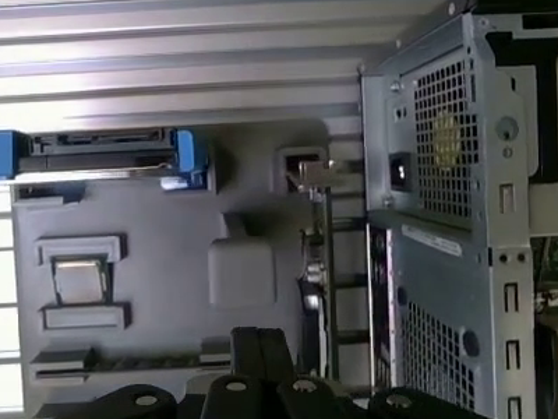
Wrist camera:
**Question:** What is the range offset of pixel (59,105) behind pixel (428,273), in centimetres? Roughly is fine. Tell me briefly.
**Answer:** The gap is 8 centimeters.

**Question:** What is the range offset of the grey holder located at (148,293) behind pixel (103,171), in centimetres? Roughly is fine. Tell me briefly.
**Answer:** The gap is 15 centimeters.

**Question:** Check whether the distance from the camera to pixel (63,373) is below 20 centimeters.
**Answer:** no

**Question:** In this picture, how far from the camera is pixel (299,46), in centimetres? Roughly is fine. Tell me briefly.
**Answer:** I'd estimate 37 centimeters.

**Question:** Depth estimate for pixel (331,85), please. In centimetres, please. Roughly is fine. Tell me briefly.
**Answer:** Looks like 38 centimeters.

